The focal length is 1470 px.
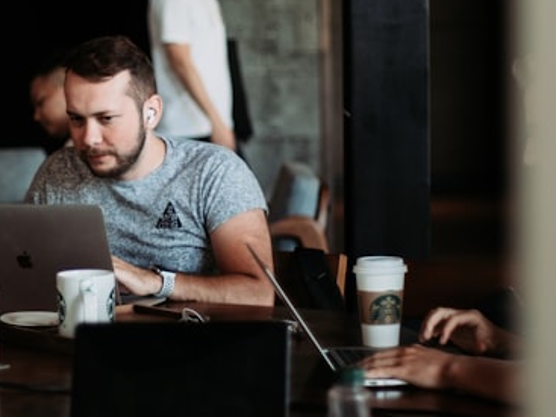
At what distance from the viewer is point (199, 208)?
3625 mm

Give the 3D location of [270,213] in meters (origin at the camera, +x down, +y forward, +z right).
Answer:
(0.02, 6.55, -0.03)

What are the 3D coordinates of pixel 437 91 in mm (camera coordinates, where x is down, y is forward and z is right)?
(-998, 12808, 1347)

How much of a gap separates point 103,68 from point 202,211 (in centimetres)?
42

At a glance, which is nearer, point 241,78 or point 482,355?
point 482,355

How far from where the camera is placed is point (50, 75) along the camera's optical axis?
5817mm

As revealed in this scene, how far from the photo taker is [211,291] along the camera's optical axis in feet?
11.0

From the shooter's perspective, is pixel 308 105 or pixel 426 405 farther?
pixel 308 105

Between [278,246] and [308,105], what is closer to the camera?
[278,246]

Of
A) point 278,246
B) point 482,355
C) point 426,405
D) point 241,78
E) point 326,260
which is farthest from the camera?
point 241,78

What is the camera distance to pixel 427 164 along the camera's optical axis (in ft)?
12.8

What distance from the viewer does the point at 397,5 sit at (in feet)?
12.5

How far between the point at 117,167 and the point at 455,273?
88cm

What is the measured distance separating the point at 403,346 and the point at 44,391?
676mm

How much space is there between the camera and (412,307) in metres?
3.31

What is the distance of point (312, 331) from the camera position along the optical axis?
2985mm

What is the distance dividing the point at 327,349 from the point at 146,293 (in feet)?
2.04

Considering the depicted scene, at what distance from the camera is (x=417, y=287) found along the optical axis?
3.31 metres

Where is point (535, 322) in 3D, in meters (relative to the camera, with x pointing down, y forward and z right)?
(0.05, 0.74, 0.12)

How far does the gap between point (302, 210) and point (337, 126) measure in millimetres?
2256

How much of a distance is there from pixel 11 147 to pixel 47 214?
18.2 feet

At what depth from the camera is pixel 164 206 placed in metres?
3.64

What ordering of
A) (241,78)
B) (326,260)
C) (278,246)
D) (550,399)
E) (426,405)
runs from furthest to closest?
(241,78) > (278,246) > (326,260) > (426,405) > (550,399)
